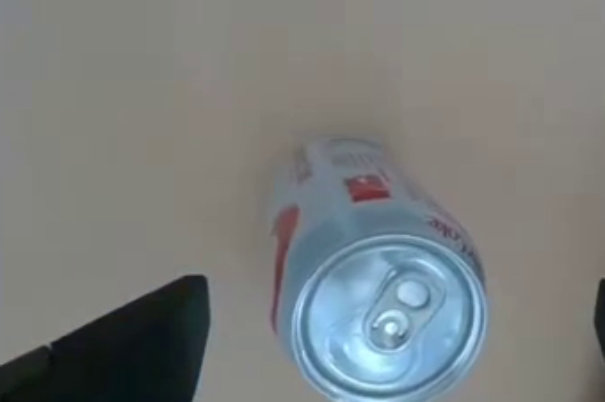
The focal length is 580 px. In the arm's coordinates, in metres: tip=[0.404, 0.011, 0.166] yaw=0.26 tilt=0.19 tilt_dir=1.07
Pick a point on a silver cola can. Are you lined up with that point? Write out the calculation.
Silver cola can: at (378, 313)
Going straight down, the gripper lands at: (370, 237)
Error right in the picture ≈ 0.002 m
Error up in the picture ≈ -0.021 m
Picture right, in the arm's axes = (cos(yaw), sin(yaw)) = (cos(0.26), sin(0.26)) = (0.966, 0.257)
Picture up, in the arm's axes = (-sin(yaw), cos(yaw)) = (-0.257, 0.966)
Move = error right * picture right + error up * picture up = 0.002 * (0.966, 0.257) + (-0.021) * (-0.257, 0.966) = (0.007, -0.020) m
Goal = tip + move = (0.404, 0.011) + (0.007, -0.020) = (0.411, -0.009) m
Length of the move = sqrt(0.007^2 + (-0.020)^2) = 0.021 m
Lined up (within 0.02 m)? 0.021 >= 0.02, so no
